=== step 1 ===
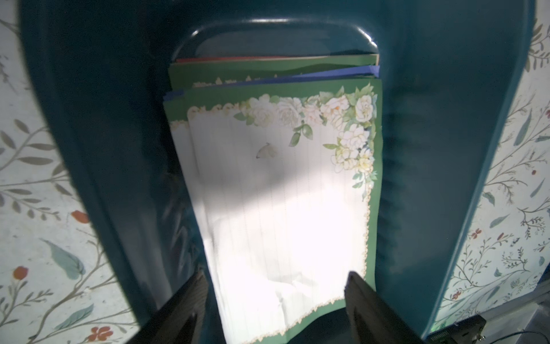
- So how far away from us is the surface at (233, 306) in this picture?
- 13.6 cm
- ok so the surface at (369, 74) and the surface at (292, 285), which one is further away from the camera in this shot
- the surface at (292, 285)
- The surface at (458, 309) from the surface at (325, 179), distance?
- 35.7 cm
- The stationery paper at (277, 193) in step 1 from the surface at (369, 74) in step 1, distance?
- 8.5 cm
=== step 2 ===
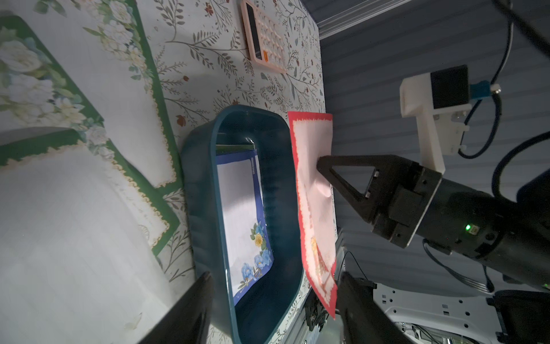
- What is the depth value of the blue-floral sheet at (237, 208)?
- 25.5 cm
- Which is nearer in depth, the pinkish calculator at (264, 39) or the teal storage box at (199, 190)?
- the teal storage box
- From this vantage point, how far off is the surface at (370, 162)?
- 18.8 cm
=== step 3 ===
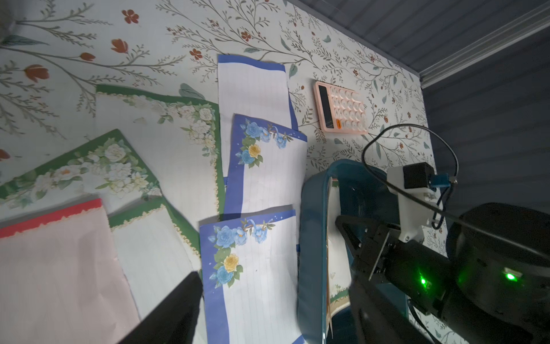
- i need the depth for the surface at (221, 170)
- 24.2 cm
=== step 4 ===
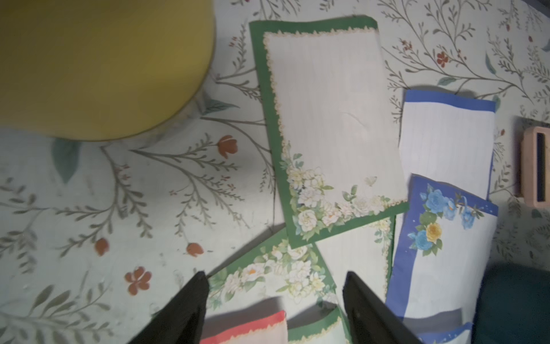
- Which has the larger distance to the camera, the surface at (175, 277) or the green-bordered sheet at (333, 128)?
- the green-bordered sheet at (333, 128)
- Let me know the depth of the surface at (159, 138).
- 13.4 cm
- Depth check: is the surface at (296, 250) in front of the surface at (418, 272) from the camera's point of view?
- yes
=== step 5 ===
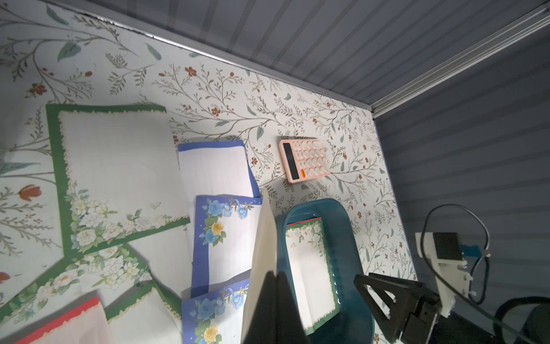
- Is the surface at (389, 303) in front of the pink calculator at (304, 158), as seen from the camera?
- yes
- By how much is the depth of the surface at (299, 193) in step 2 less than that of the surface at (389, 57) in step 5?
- 35.2 cm
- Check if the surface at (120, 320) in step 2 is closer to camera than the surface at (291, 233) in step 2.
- yes
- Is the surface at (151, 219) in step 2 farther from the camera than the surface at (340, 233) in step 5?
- no
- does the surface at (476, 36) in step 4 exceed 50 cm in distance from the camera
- no
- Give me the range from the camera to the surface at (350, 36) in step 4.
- 17.3 cm
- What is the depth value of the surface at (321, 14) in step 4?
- 16.6 cm
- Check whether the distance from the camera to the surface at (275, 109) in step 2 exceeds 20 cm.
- yes
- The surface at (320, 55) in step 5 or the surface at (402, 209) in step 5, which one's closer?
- the surface at (320, 55) in step 5
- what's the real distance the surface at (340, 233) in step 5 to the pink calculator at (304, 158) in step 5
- 15.8 cm
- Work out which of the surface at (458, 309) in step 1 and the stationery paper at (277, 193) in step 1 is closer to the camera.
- the stationery paper at (277, 193) in step 1
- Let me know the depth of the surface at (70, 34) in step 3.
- 19.2 cm
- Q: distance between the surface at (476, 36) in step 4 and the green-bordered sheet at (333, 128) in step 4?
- 20.9 cm
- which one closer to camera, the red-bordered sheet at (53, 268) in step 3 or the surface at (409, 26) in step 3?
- the red-bordered sheet at (53, 268) in step 3
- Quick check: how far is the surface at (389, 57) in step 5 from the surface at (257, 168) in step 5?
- 46.8 cm
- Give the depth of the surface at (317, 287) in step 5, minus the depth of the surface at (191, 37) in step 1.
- 26.5 cm
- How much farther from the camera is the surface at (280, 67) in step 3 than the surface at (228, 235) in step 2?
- 8.2 cm
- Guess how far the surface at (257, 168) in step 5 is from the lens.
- 36.2 cm
